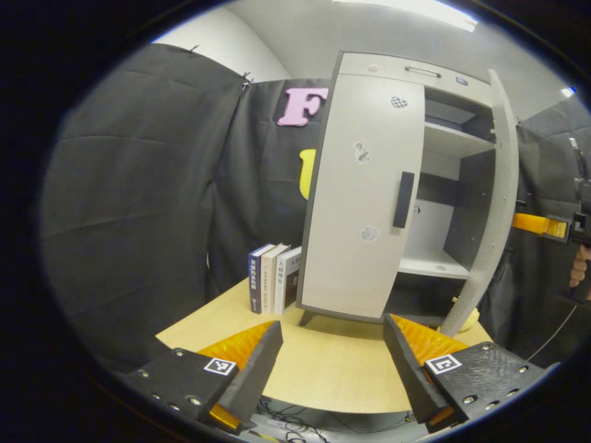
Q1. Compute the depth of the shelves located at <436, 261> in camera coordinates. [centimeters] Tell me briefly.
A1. That's 54.3 cm.

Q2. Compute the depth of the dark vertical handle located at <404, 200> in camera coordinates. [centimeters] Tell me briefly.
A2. That's 40.6 cm.

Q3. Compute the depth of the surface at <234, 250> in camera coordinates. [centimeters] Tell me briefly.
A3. That's 117.3 cm.

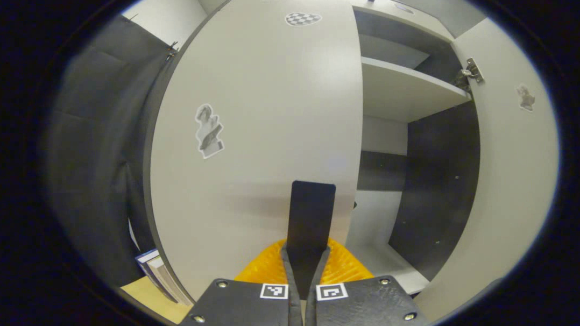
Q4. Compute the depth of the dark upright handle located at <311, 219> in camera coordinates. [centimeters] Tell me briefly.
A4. That's 12.2 cm.

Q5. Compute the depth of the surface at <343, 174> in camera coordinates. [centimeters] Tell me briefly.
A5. That's 15.8 cm.

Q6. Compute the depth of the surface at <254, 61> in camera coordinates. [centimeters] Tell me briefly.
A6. That's 16.8 cm.

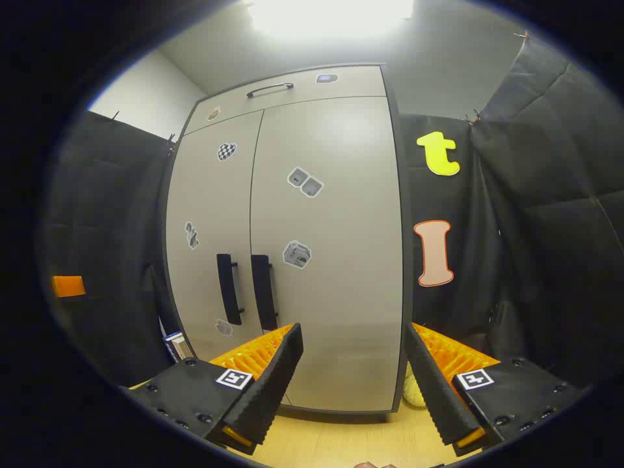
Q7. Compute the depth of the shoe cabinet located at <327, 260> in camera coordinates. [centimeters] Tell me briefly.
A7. That's 32.2 cm.

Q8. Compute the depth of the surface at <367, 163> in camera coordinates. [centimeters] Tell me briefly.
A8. That's 31.0 cm.

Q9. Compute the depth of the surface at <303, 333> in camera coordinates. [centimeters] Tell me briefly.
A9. That's 32.9 cm.

